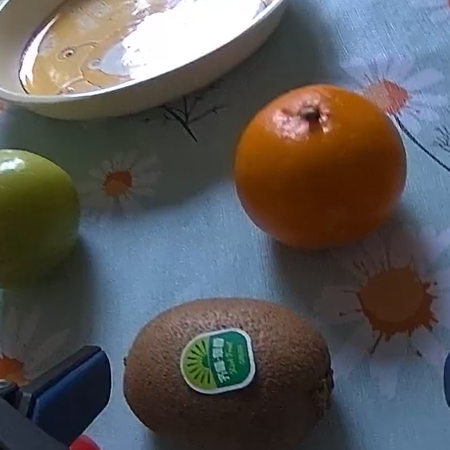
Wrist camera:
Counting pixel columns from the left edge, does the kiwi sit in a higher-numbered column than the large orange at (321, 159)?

no

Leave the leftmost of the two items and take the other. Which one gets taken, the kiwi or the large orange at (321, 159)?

the large orange

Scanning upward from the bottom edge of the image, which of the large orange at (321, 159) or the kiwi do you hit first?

the kiwi

